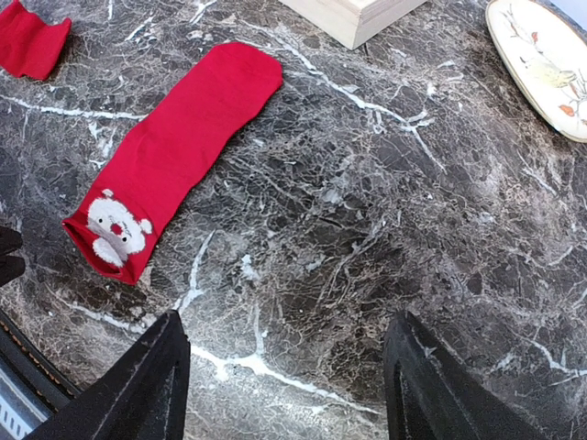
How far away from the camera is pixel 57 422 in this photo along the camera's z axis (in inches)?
1.43

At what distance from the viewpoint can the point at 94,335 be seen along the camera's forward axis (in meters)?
0.21

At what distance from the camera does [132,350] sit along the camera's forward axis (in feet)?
0.22

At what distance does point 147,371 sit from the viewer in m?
0.07

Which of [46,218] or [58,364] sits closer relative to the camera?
[58,364]

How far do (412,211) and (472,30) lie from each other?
229 mm

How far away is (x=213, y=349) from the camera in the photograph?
209 millimetres

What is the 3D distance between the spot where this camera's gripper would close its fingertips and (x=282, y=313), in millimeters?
137

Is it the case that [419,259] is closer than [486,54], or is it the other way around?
[419,259]

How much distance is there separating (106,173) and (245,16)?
19.4 centimetres

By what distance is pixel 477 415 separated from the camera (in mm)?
46

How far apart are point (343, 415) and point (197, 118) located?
25.3 centimetres

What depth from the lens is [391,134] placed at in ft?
0.77

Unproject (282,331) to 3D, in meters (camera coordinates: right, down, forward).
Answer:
(-0.002, 0.077, 0.211)

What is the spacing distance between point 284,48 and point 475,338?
0.29 metres

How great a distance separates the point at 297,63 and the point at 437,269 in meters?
0.20

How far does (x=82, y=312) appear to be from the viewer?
21.5 centimetres

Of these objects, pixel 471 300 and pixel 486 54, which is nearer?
pixel 471 300

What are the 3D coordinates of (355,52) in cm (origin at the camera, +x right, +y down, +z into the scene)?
(6.3, -15.0, 24.9)

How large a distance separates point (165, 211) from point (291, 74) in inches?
5.93

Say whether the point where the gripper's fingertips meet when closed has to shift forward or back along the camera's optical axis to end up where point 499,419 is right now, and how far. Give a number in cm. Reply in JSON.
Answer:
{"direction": "back", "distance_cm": 4.0}

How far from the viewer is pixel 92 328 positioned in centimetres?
21.2

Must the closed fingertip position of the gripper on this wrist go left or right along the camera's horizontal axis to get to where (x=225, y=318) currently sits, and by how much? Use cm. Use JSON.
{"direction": "left", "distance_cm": 4.3}

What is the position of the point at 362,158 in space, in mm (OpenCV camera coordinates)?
(60, -48, 231)

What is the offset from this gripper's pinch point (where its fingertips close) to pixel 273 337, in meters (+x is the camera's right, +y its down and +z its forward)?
(-0.008, 0.052, 0.130)
